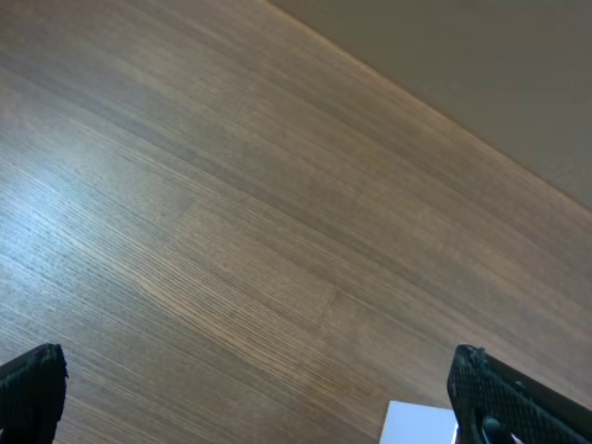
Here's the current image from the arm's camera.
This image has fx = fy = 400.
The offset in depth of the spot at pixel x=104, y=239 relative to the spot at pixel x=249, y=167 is -75 millimeters.
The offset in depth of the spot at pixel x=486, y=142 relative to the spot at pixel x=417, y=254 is 96 millimeters.
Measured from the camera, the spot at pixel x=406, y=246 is 446 millimeters away.
